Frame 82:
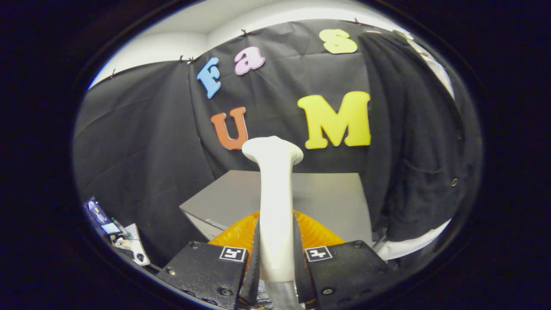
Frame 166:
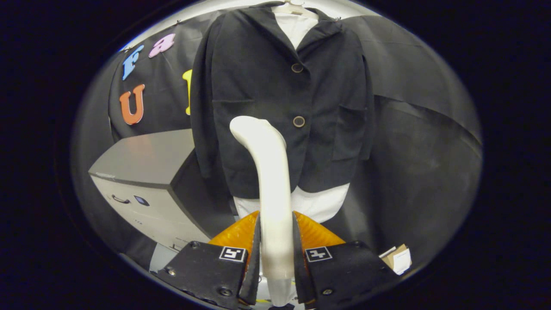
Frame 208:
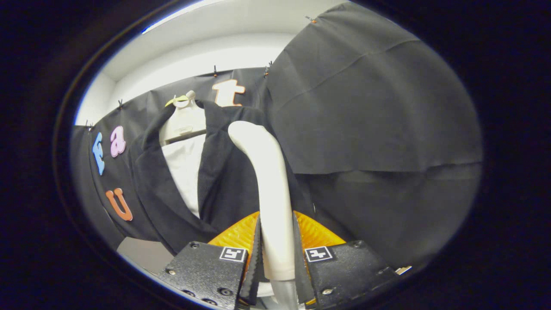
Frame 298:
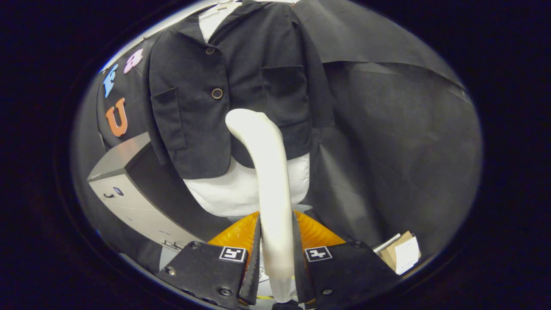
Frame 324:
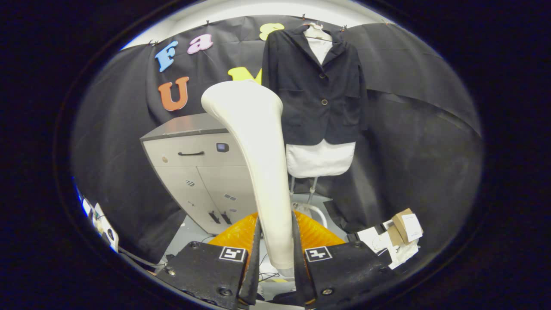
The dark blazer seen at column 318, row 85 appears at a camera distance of 45 cm.
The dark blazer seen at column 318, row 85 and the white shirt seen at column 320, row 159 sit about 35 cm from each other.
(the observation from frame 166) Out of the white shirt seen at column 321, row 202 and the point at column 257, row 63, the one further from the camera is the white shirt seen at column 321, row 202.
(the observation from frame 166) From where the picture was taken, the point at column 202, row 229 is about 27 cm away.
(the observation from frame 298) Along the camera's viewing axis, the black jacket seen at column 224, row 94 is 22 cm out.
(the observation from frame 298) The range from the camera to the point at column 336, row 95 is 51 cm.
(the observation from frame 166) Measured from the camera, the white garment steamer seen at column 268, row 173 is 13 cm away.
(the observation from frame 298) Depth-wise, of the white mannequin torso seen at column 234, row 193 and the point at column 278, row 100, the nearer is the point at column 278, row 100.
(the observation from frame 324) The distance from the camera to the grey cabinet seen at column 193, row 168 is 47 cm.
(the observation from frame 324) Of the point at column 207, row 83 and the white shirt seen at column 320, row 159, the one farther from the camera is the point at column 207, row 83.
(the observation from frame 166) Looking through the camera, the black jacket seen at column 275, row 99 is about 24 cm away.
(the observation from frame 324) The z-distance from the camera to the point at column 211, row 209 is 61 cm.
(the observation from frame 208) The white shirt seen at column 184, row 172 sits 24 cm from the camera.
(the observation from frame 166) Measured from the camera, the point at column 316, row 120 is 27 cm away.
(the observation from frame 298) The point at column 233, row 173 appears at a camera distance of 31 cm.
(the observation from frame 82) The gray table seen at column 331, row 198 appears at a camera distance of 32 cm.
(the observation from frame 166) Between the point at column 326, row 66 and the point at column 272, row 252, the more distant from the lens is the point at column 326, row 66.
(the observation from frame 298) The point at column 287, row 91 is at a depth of 25 cm.
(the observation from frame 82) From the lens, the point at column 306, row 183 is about 40 cm away.
